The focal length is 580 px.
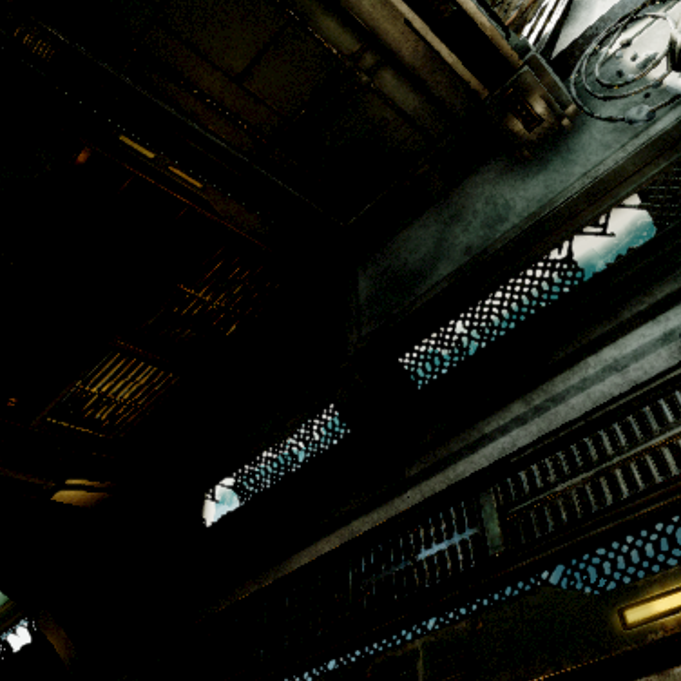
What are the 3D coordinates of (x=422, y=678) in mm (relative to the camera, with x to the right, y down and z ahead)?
(439, 1630, 2960)

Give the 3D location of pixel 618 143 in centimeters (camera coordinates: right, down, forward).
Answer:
(145, -102, 273)

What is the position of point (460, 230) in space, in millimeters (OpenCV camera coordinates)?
(772, -694, 3481)

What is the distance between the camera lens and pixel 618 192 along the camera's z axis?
2.73 meters

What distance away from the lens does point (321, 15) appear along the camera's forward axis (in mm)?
3055

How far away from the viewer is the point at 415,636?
323 cm

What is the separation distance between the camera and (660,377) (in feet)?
8.28

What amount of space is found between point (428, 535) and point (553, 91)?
8.55ft

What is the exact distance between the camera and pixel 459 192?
3659mm

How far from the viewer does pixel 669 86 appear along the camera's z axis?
2520 mm

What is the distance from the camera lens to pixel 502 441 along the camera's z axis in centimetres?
317

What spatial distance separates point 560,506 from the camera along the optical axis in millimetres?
2719

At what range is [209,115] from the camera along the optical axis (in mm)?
3531
